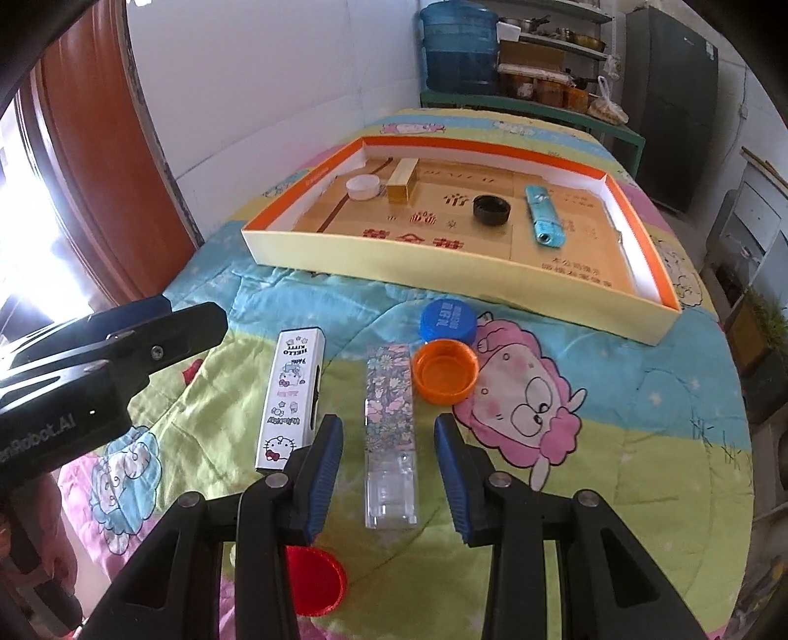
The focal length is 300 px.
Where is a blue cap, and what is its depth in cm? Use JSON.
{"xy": [448, 320], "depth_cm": 15.0}
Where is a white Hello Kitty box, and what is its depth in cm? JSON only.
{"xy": [291, 394], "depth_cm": 13.8}
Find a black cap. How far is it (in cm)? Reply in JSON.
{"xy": [491, 209], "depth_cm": 21.8}
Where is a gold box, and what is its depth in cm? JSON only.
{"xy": [402, 181], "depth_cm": 23.0}
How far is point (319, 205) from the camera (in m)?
0.254
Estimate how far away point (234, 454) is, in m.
0.130
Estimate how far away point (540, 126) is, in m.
0.476
